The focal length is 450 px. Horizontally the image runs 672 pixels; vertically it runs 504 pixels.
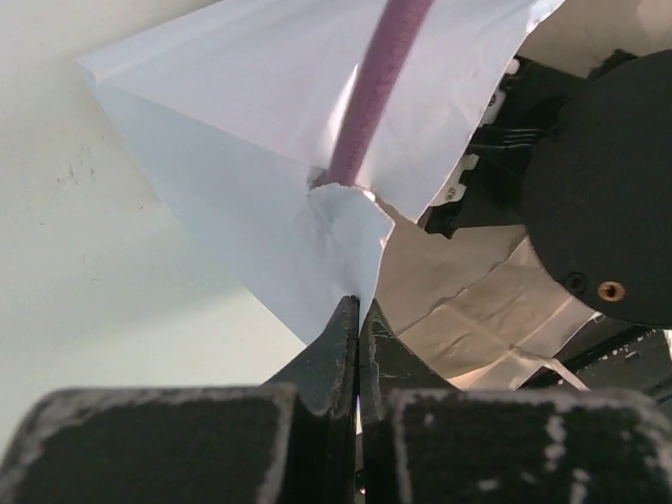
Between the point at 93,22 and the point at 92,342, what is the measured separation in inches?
9.87

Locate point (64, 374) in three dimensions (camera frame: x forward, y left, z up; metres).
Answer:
(0.311, 0.181, -0.082)

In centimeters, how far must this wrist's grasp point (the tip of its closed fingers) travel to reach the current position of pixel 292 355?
20.8

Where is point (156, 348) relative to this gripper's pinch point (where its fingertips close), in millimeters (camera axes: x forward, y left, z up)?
(177, 134, -50)

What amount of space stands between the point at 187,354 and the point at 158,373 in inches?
0.89

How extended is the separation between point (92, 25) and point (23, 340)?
245 mm

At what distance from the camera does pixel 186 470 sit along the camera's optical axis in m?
0.031

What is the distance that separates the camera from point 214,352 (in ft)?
1.091

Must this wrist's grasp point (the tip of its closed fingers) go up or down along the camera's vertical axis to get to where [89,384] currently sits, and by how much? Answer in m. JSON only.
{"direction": "down", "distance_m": 0.071}

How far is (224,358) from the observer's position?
1.092ft

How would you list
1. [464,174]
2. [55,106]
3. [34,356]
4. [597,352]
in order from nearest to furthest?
1. [464,174]
2. [34,356]
3. [55,106]
4. [597,352]

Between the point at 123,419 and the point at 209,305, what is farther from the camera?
the point at 209,305

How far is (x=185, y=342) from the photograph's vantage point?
0.330m

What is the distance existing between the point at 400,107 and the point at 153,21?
1.098 feet

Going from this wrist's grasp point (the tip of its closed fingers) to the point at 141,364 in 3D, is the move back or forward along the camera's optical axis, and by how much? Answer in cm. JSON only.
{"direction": "forward", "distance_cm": 17.2}

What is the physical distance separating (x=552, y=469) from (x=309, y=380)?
0.187ft

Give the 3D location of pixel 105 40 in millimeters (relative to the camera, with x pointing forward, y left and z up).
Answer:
(367, 182, 167)

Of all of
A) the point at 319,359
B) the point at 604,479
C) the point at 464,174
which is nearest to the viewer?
the point at 604,479

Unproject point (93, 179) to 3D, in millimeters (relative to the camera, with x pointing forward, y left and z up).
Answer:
(342, 177, 54)

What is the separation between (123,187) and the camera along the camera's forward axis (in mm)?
345

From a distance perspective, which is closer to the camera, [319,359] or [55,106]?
[319,359]

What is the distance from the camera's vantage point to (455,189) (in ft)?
0.602

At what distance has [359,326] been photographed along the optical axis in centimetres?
11.7

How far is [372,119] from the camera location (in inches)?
5.21

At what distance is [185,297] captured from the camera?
0.337 metres
